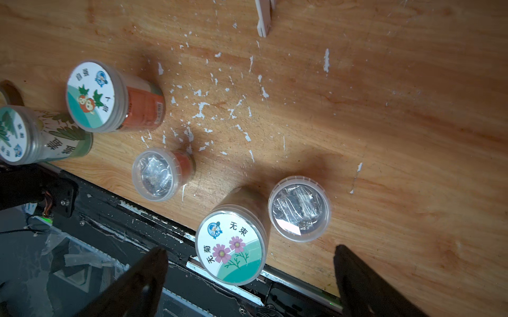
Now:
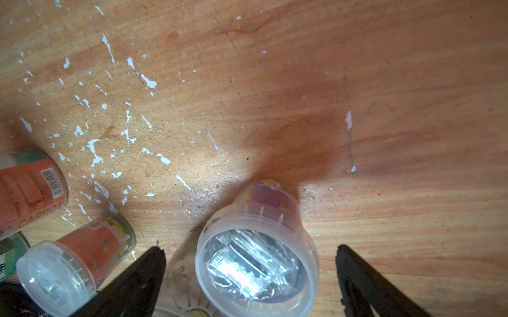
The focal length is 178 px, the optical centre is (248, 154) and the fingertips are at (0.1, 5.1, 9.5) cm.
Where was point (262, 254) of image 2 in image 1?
[305, 204]
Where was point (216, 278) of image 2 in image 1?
[276, 209]
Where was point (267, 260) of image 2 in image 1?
[307, 207]
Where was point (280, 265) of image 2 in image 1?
[312, 212]
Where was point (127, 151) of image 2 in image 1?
[225, 121]
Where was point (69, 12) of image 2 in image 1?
[239, 33]
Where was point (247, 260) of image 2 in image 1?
[296, 205]
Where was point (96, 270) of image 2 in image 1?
[182, 180]
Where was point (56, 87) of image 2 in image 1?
[200, 61]
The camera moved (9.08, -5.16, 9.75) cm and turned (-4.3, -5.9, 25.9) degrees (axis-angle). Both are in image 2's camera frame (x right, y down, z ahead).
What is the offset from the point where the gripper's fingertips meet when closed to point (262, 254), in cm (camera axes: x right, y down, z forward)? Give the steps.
Match in image 1: (305, 204)
Lens distortion: small
With the camera's turn undone = (305, 204) rotated by (4.3, 5.9, -25.9) degrees = (338, 157)
Disparity in y = 157 − 254 = -97 px
Pixels from centre = 157 − 154 = 3 px
Depth = (focal length × move down − pixels from centre × move ahead) ÷ disparity = (178 × (-5.16) − 3 × 9.75) ÷ (-97) = (-918.48 − 29.25) ÷ (-97) = -947.73 ÷ (-97) = 9.8 cm
Right of the camera ≈ 0.8 cm
Down from the camera ≈ 5.1 cm
From the fingertips = (right, down, depth) − fingertips = (0.8, 5.1, 9.8) − (0.1, 5.1, 9.5) = (0.7, 0.0, 0.3) cm
Between the fingers? yes
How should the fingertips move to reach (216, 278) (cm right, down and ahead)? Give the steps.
Match in image 1: (276, 209)
Lens distortion: small
With the camera's turn undone = (276, 209) rotated by (4.3, 5.9, -25.9) degrees = (313, 175)
Disparity in y = 175 − 278 = -103 px
Pixels from centre = 175 − 154 = 21 px
Depth = (focal length × move down − pixels from centre × move ahead) ÷ disparity = (178 × (-5.16) − 21 × 9.75) ÷ (-103) = (-918.48 − 204.75) ÷ (-103) = -1123.23 ÷ (-103) = 10.9 cm
Right of the camera ≈ -1.9 cm
Down from the camera ≈ 7.1 cm
From the fingertips = (right, down, depth) − fingertips = (-1.9, 7.1, 10.9) − (0.1, 5.1, 9.5) = (-2.0, 2.0, 1.4) cm
Between the fingers? no
